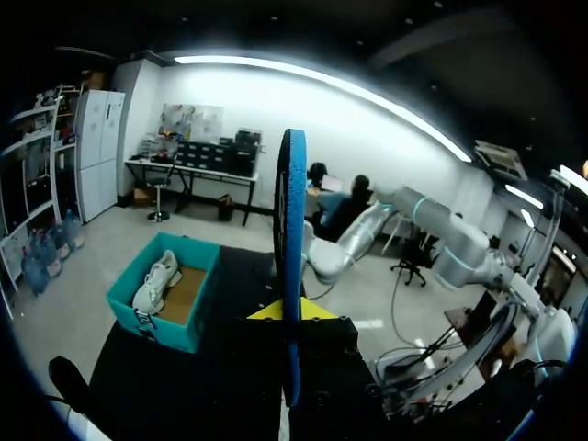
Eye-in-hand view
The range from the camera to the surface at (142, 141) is 2376 mm.
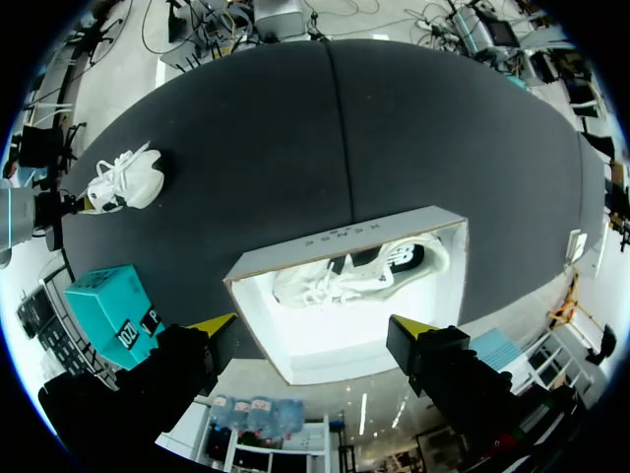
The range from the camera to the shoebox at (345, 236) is 318 mm.
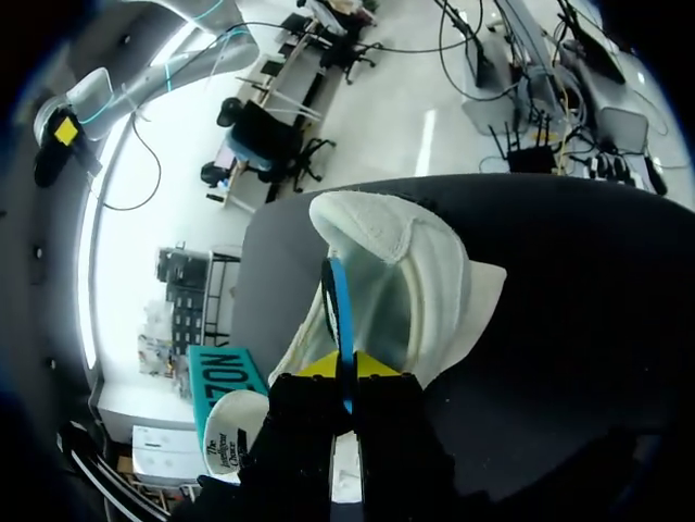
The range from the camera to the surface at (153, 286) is 2005 mm.
